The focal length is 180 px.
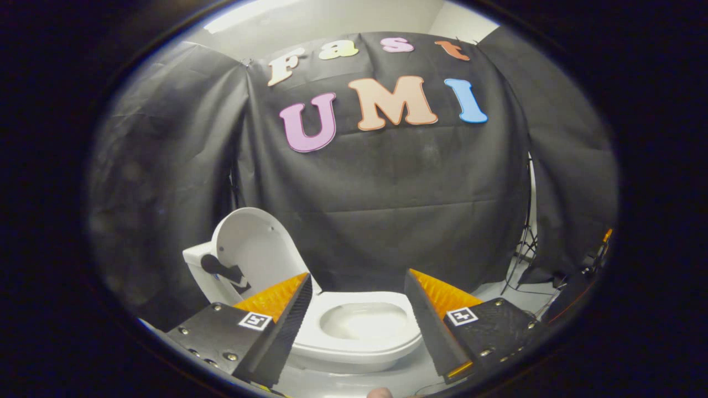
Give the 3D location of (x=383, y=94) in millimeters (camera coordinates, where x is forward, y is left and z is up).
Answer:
(618, -101, 534)

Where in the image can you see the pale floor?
[497,290]

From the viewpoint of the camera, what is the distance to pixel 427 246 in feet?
2.165

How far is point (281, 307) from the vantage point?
8.0 cm

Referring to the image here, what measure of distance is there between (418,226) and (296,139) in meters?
0.648

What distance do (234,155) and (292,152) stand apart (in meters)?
0.314

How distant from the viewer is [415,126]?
617 millimetres

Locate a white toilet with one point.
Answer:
(354, 345)

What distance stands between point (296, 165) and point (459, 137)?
0.674 m

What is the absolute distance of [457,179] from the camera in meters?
0.615

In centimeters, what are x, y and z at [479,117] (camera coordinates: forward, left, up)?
(56.7, -52.5, 44.4)

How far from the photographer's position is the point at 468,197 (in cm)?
61.6

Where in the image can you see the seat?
(320, 340)

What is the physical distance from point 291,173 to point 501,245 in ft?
3.294

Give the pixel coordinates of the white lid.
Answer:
(257, 251)

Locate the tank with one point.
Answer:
(194, 260)

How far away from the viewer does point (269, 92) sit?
67.8 centimetres

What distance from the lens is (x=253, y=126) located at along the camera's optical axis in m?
0.695

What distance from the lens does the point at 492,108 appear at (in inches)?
21.38
